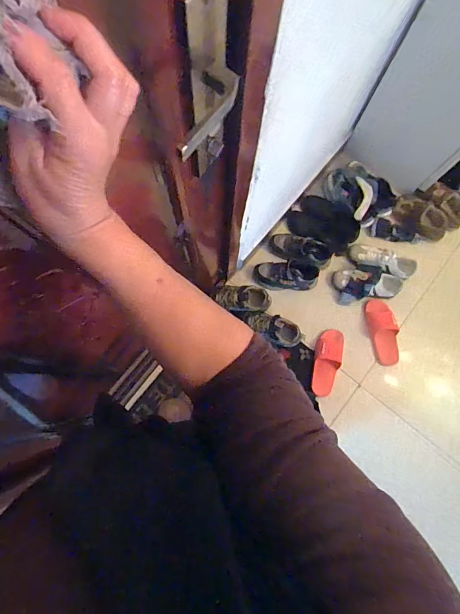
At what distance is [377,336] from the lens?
1298 millimetres

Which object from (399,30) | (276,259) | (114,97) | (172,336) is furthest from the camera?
(276,259)

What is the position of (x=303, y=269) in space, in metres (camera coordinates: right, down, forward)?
(0.255, -0.130, 1.246)

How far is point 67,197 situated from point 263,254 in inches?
41.85

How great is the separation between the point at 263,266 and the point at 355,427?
2.247 feet

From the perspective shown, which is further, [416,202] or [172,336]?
[416,202]

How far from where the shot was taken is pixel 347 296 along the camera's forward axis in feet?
4.192

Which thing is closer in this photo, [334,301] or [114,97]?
[114,97]

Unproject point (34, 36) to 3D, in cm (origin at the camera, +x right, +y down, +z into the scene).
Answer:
(-10.4, -14.5, 18.9)

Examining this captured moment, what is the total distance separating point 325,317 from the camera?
50.96 inches

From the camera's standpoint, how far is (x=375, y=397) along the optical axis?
4.197 ft

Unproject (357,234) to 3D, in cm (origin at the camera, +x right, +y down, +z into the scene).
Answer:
(47.6, -26.9, 133.4)

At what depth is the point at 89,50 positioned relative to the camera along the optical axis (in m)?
0.206

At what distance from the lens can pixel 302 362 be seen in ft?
4.224

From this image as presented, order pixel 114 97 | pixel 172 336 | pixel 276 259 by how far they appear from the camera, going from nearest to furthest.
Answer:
1. pixel 114 97
2. pixel 172 336
3. pixel 276 259

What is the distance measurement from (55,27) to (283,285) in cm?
107.6

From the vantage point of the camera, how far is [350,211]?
1270 millimetres

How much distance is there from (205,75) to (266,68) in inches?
4.79

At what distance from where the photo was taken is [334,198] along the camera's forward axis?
4.304ft

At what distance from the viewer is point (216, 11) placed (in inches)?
12.88

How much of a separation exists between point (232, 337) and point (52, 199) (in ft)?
0.561

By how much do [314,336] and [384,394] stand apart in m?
0.301
